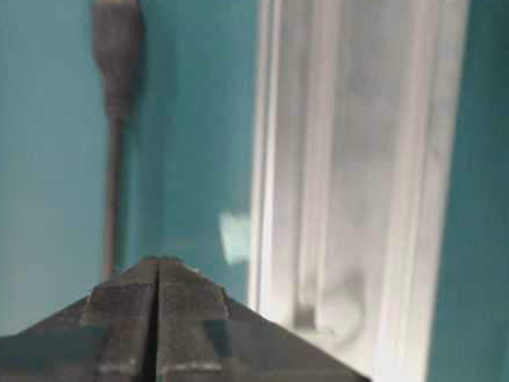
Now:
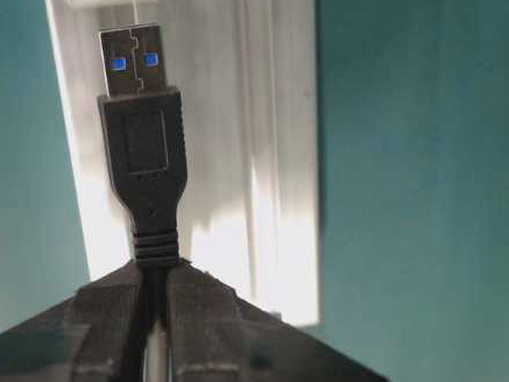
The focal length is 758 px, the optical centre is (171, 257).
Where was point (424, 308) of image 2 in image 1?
out of view
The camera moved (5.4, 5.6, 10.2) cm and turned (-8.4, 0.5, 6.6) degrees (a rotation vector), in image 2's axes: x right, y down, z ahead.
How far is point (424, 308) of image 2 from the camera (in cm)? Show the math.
Same point in image 1: out of view, so can't triangulate
Depth ≈ 24.1 cm
